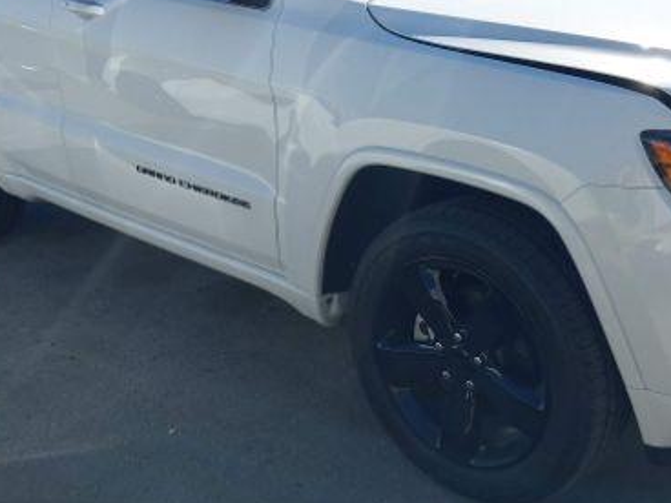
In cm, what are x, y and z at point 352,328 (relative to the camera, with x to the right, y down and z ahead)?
(5, 23, 308)

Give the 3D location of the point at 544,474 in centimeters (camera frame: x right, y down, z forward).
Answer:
(56, 60, 273)

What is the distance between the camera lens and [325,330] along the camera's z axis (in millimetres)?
4168

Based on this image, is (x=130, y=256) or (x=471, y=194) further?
(x=130, y=256)

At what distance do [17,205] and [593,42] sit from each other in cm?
354

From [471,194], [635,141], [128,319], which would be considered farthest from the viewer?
[128,319]

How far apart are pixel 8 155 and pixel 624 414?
2996 millimetres

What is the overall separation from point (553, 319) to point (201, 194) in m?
1.42

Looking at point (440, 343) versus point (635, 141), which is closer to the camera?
point (635, 141)

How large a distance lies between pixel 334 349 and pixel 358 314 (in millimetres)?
980

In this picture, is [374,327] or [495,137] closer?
[495,137]

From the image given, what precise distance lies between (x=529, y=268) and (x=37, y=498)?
5.37 feet

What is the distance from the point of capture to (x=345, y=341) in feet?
13.3

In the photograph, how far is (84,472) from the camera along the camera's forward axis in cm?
324

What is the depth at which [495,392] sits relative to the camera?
2.79 meters

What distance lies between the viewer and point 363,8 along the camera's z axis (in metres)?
2.89

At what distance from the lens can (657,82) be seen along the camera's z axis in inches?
90.0

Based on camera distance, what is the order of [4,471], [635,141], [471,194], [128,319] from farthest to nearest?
[128,319]
[4,471]
[471,194]
[635,141]

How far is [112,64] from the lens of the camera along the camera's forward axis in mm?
3680

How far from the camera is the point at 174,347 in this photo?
13.4 feet

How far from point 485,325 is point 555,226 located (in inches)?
17.5

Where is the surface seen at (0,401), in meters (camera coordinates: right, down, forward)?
(-1.17, 0.52, 3.70)

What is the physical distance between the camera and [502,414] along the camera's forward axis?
281 cm
